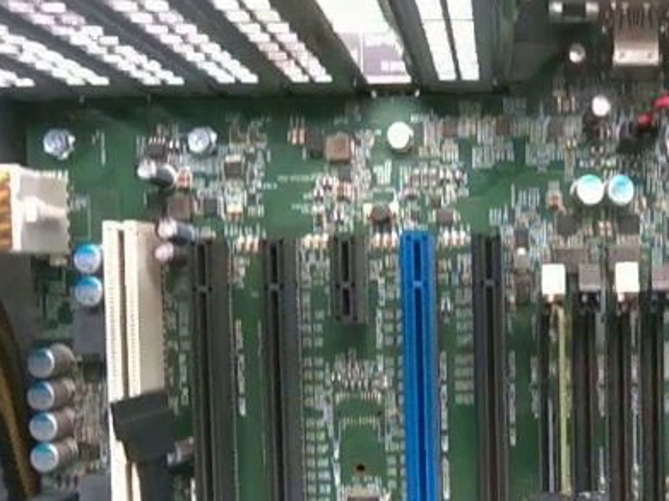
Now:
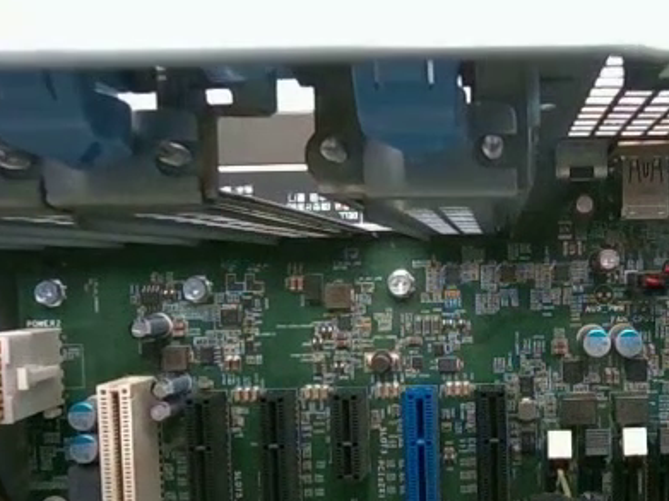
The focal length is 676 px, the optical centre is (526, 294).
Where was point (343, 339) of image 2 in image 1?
[343, 190]
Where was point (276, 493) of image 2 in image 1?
[276, 337]
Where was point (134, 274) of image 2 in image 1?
[140, 127]
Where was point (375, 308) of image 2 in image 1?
[374, 161]
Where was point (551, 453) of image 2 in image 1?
[545, 290]
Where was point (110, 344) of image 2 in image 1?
[115, 196]
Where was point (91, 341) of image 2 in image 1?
[97, 193]
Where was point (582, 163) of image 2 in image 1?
out of view
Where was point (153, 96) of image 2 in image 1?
out of view
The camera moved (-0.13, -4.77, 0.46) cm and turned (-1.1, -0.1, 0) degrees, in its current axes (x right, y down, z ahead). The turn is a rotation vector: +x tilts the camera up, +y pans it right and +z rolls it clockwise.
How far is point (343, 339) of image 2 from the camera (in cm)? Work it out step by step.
Same point in image 1: (343, 190)
Lens distortion: small
With the camera's turn undone = (343, 190) rotated by (1.1, 0.1, 0) degrees = (344, 177)
Parallax in y = 177 - 339 = -162 px
Pixels from centre = 177 - 294 = -117 px
Depth = (focal length * move down - pixels from centre * move ahead) / parallax = (676 * (-4.77) - (-117) * 0.46) / (-162) = (-3224.52 - (-53.82)) / (-162) = -3170.7 / (-162) = 19.6 cm
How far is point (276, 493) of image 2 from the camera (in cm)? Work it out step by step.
Same point in image 1: (276, 337)
Lens distortion: small
With the camera's turn undone = (276, 337) rotated by (1.1, 0.1, 0) degrees = (278, 324)
Parallax in y = 324 - 493 = -169 px
Pixels from centre = 324 - 294 = 30 px
Depth = (focal length * move down - pixels from centre * move ahead) / parallax = (676 * (-4.77) - 30 * 0.46) / (-169) = (-3224.52 - 13.8) / (-169) = -3238.32 / (-169) = 19.2 cm
